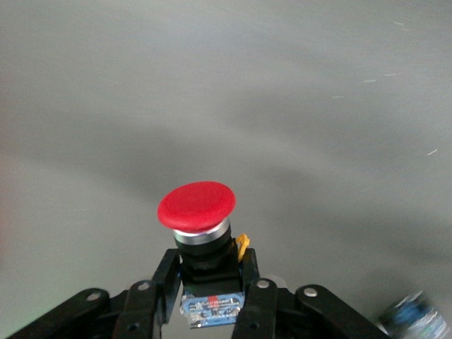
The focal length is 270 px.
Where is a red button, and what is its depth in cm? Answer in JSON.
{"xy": [195, 207], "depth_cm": 13.2}
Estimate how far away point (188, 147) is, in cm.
24.2
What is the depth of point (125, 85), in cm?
22.3
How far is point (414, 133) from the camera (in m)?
0.214
